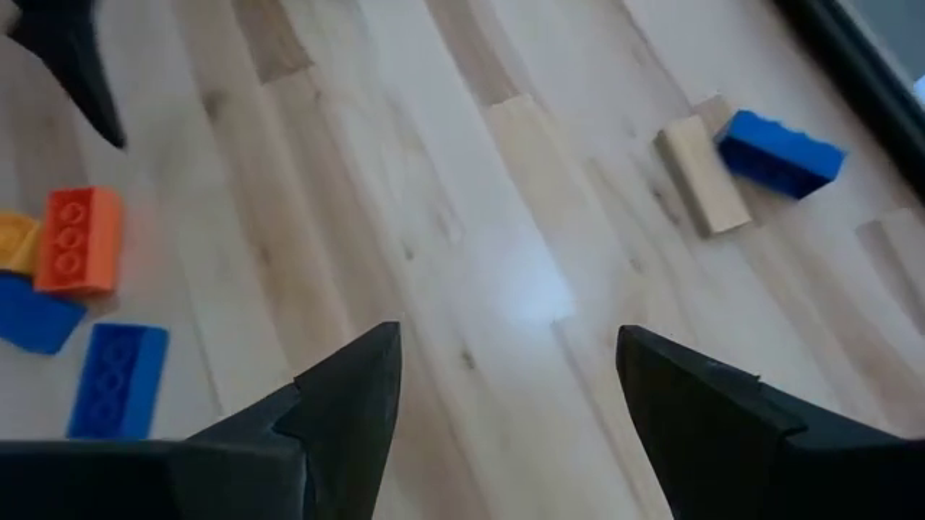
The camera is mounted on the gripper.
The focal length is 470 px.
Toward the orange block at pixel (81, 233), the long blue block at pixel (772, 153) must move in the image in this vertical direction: down.
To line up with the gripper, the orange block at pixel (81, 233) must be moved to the right in this image.
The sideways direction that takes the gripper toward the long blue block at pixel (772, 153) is right.
